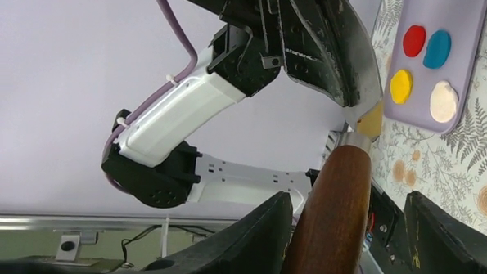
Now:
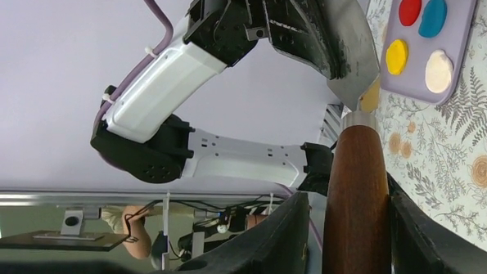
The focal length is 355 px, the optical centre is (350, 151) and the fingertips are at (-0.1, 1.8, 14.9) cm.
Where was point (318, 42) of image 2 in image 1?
[333, 69]
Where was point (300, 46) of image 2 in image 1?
[314, 74]
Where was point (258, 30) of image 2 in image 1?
[273, 59]
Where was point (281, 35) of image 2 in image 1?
[296, 64]
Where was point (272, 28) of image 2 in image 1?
[287, 56]
